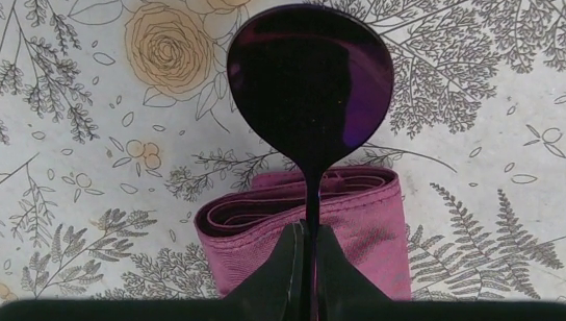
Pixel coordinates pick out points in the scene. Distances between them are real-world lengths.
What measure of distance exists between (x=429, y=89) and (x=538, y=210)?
0.234 ft

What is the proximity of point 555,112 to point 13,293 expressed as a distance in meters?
0.303

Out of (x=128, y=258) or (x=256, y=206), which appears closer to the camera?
(x=256, y=206)

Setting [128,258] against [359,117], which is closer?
[359,117]

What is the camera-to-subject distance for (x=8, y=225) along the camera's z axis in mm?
253

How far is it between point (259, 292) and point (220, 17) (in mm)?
127

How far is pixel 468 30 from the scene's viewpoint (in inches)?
6.34

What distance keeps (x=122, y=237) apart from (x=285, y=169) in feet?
0.326

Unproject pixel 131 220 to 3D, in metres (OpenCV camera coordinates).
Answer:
(-0.076, 0.030, 0.232)

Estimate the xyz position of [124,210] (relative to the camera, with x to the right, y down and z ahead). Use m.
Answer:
(-0.079, 0.025, 0.231)

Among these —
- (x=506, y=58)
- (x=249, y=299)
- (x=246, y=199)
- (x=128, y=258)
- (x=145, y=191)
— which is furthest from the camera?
(x=128, y=258)

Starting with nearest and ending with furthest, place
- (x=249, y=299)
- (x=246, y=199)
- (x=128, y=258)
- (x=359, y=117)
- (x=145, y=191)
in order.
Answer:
(x=249, y=299) → (x=359, y=117) → (x=246, y=199) → (x=145, y=191) → (x=128, y=258)

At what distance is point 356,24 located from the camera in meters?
0.106

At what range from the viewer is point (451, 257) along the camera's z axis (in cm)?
20.0

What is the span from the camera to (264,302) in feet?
0.265

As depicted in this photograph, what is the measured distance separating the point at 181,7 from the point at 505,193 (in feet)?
0.503

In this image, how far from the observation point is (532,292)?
0.197 m

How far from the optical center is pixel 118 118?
210 mm

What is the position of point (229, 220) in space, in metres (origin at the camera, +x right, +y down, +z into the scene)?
(-0.021, 0.024, 0.181)

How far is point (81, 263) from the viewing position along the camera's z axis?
25.2cm

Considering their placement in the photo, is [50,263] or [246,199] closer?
[246,199]

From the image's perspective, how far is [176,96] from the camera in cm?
19.9

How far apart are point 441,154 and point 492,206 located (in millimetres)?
33
